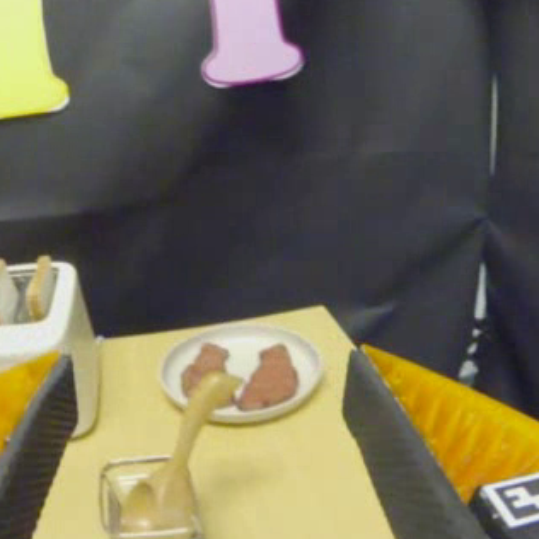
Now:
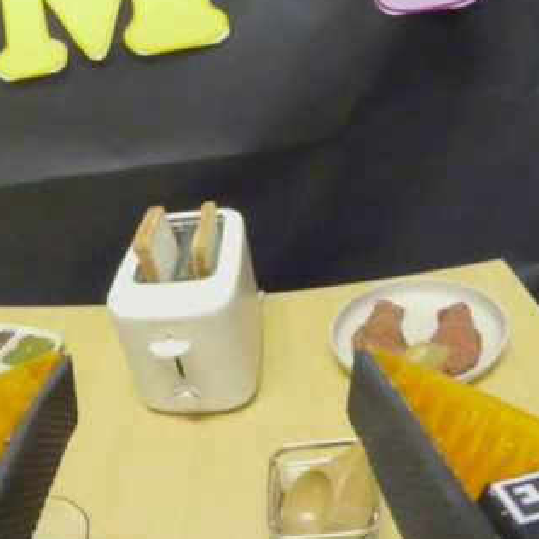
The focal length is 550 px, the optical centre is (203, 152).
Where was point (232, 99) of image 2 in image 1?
[68, 163]
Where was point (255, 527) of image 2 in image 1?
[99, 533]
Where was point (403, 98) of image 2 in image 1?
[225, 160]
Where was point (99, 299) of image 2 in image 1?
out of view
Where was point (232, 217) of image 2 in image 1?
[66, 269]
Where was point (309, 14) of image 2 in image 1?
[143, 85]
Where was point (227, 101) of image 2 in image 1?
[64, 164]
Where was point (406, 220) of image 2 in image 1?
[231, 271]
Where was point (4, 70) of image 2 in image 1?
out of view
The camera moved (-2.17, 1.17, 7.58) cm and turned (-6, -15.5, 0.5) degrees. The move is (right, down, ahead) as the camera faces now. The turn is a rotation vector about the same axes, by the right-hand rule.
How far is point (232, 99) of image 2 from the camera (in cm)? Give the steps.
Match in image 1: (68, 163)
Lens distortion: too large to triangulate
Depth ≈ 78.7 cm
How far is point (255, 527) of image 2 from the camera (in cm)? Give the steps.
Match in image 1: (99, 533)
Lens distortion: too large to triangulate
Depth ≈ 34.6 cm
